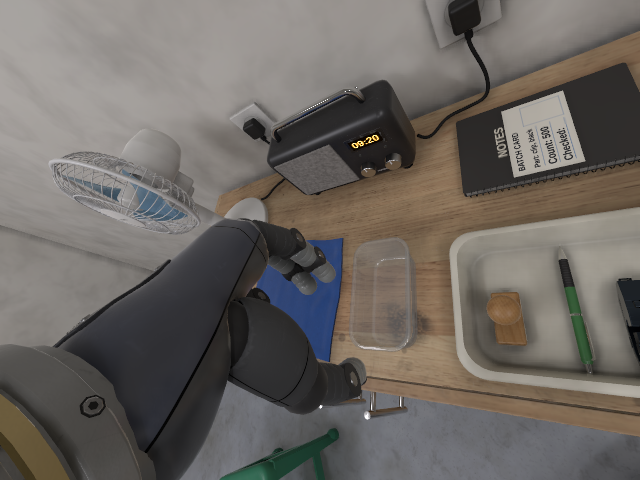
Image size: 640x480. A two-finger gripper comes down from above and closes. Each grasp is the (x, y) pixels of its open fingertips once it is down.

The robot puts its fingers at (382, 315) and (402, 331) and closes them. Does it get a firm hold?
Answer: No

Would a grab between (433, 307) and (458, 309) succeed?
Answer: No

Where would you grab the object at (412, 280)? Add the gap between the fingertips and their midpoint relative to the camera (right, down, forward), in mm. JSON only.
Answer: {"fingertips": [[403, 300], [424, 301]], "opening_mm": 29, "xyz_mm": [133, 87, 404]}

